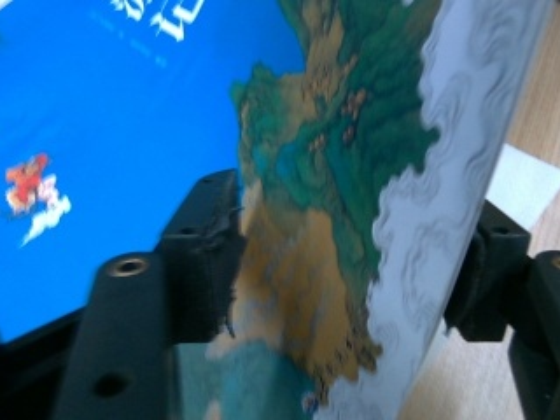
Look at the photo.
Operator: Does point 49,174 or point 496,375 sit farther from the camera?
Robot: point 49,174
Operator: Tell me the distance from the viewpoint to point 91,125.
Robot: 14.4 centimetres
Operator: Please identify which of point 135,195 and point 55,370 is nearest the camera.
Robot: point 55,370
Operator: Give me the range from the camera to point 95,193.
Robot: 13.1 centimetres
